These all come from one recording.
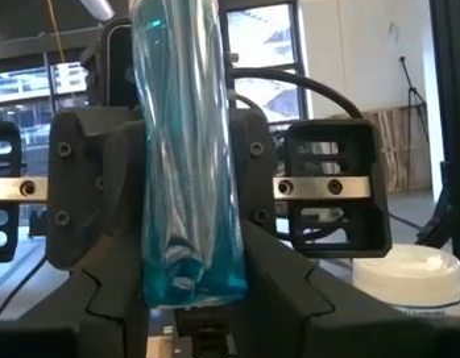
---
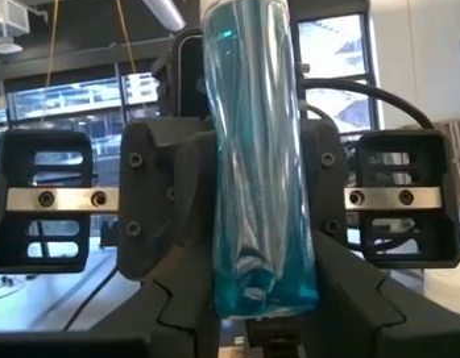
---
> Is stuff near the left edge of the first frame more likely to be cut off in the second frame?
no
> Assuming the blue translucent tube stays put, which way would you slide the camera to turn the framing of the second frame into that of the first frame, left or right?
right
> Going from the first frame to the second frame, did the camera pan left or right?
left
